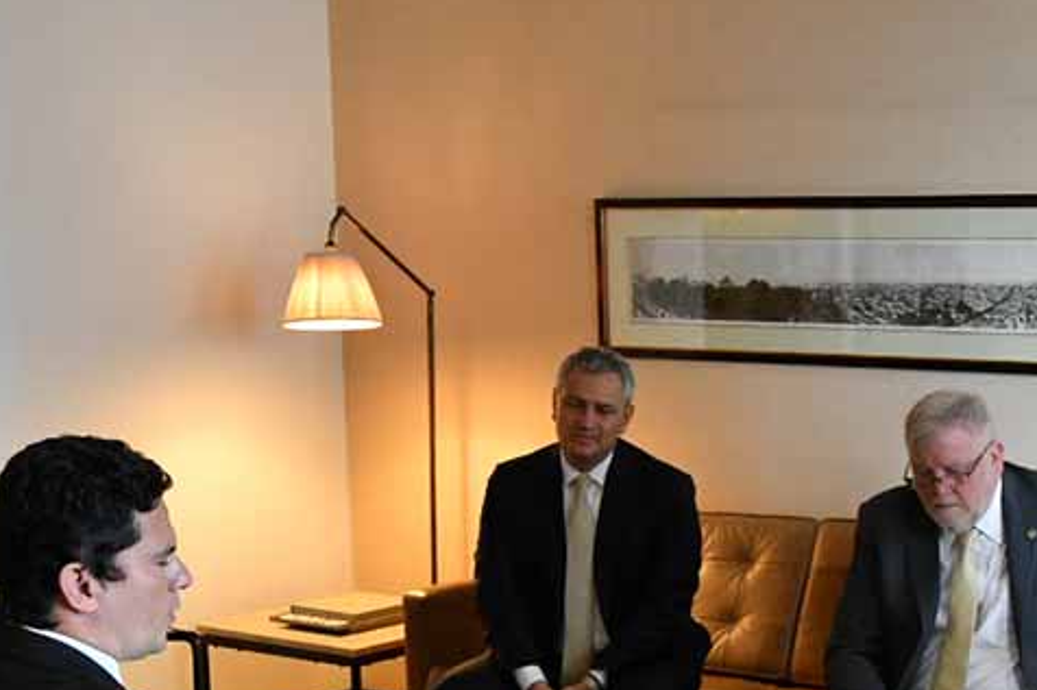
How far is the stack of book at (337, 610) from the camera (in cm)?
597.7
